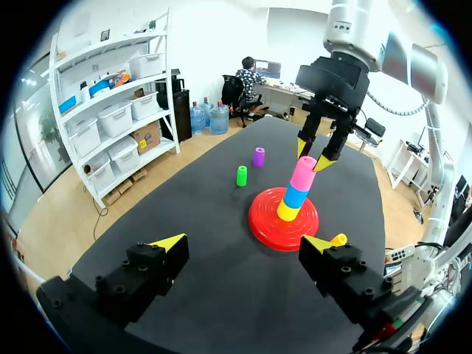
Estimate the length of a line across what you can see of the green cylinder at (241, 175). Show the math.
True size ≈ 5.5 cm
Endpoints: (241, 166), (241, 186)
Size in pixels = 186 - 166 = 20 px
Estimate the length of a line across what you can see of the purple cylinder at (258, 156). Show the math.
True size ≈ 6.0 cm
Endpoints: (258, 147), (258, 166)
Size in pixels = 166 - 147 = 19 px
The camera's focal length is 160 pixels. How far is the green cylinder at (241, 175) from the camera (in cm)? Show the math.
Depth = focal length × true size / size in pixels = 160 × 5.5 / 20 = 44.0 cm
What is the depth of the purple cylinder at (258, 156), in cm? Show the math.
Depth = focal length × true size / size in pixels = 160 × 6.0 / 19 = 50.5 cm
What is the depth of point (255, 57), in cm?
220.5
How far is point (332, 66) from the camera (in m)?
0.136
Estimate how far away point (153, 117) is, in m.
1.195
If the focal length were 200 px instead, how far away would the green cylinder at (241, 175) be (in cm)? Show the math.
Depth = focal length × true size / size in pixels = 200 × 5.5 / 20 = 55.0 cm
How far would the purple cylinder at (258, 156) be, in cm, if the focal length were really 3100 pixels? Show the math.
Depth = focal length × true size / size in pixels = 3100 × 6.0 / 19 = 978.9 cm
